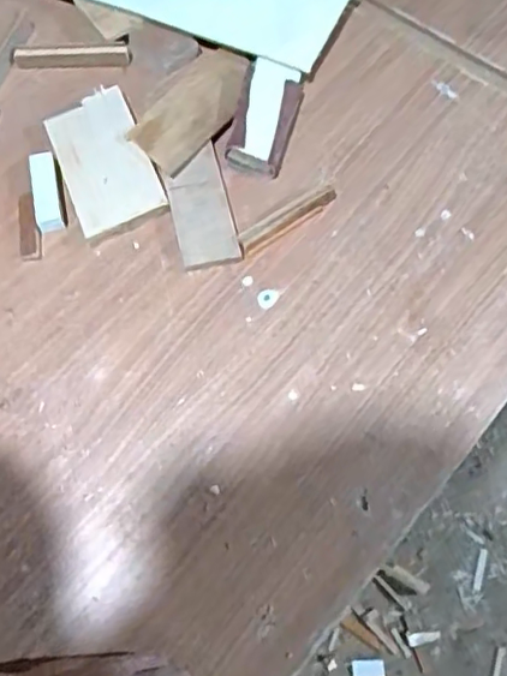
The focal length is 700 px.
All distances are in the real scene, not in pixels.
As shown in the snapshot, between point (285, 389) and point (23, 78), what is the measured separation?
42.4 cm

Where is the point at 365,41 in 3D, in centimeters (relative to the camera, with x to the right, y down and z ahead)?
(11.3, -29.8, 69.8)

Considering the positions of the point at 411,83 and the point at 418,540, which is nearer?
the point at 411,83

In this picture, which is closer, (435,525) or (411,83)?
(411,83)

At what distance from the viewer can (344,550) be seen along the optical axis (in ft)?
1.711

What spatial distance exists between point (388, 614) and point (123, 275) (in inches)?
33.79

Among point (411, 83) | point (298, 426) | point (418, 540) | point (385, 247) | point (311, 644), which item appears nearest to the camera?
point (311, 644)

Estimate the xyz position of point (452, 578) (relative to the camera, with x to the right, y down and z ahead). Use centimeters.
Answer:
(33.9, 41.0, 121.5)

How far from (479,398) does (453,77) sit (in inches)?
12.83

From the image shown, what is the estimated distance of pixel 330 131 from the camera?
661 millimetres

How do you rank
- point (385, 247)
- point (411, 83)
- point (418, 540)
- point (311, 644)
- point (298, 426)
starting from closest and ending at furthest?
1. point (311, 644)
2. point (298, 426)
3. point (385, 247)
4. point (411, 83)
5. point (418, 540)

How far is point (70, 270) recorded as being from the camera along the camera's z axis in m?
0.614

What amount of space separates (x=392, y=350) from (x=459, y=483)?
77.3 centimetres

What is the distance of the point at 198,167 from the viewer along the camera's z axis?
637mm

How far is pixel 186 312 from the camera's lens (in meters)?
0.596

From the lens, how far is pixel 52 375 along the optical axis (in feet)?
1.904

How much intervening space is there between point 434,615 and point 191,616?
80.9 centimetres

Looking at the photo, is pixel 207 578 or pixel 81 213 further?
pixel 81 213

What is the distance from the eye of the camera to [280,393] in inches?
22.38

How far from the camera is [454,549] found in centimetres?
123.2

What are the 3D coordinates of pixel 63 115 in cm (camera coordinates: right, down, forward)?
(-18.1, -21.1, 65.5)

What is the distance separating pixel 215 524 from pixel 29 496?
14.7cm

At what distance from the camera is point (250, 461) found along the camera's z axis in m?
0.548
